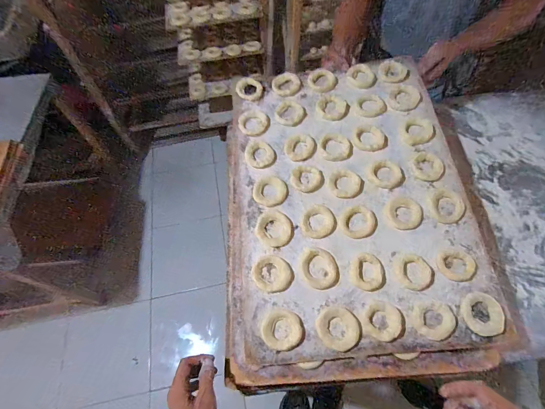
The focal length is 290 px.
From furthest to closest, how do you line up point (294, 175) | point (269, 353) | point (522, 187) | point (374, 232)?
point (522, 187) > point (294, 175) > point (374, 232) > point (269, 353)

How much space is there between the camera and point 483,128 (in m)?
0.754

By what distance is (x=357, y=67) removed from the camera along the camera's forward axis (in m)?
0.674

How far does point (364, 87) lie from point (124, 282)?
59.50 inches

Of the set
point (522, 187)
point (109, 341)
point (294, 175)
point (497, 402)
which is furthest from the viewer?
point (109, 341)

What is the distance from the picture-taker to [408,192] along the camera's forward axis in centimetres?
53.7

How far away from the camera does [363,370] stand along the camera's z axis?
44.9 cm

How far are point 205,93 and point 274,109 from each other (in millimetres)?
1174

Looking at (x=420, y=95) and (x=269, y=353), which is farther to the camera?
(x=420, y=95)

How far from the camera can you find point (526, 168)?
2.249 feet

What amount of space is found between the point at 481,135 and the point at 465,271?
0.454 meters

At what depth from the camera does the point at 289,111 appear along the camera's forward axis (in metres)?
0.636

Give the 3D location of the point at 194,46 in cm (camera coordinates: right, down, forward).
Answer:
(-40.5, -82.5, 149.8)

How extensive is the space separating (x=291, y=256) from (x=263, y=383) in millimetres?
205

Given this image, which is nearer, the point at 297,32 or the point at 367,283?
the point at 367,283

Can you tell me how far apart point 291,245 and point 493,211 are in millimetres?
463

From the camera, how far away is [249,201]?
0.562 metres

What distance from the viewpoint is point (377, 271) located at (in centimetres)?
48.3

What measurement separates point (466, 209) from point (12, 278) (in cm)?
196.0

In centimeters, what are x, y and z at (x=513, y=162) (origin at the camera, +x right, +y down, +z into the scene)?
(58.5, -10.2, 69.7)

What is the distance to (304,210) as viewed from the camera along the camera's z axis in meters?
0.538

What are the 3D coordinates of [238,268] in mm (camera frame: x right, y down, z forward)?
(-63, 117, 529)

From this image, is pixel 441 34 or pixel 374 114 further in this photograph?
pixel 441 34
